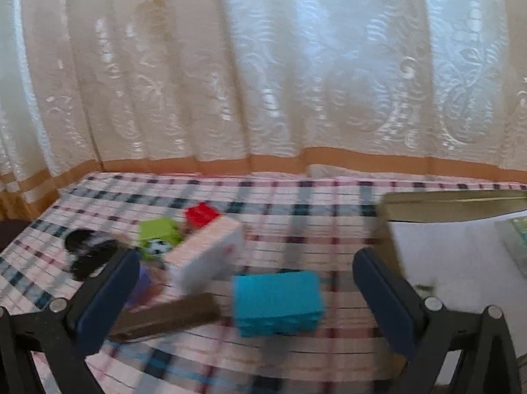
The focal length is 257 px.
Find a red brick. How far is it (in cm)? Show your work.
Position in the image: (203, 214)
Edges: (187, 223), (210, 207)
Span in the image = √((210 - 187)² + (223 - 207)²) = 28 px
Real span ≈ 3.4 cm
Depth = focal length · real span / span in the image = 257 · 3.4 / 28 = 31.2 cm
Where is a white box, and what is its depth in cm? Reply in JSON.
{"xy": [207, 256], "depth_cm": 21.3}
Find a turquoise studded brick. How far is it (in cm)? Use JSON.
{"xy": [277, 302], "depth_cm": 16.6}
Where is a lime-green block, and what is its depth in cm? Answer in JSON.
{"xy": [159, 230], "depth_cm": 25.5}
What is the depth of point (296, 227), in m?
0.282
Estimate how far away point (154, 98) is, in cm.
37.5
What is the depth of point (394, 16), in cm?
22.4
